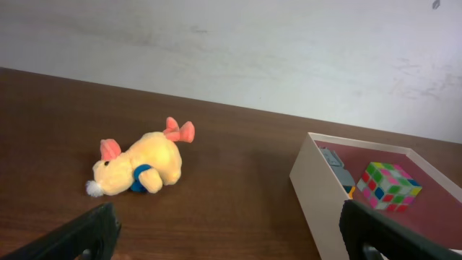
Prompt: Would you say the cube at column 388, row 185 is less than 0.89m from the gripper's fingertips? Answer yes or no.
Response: Yes

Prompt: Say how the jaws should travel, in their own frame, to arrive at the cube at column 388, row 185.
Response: Right 0.243m; down 0.162m; forward 0.216m

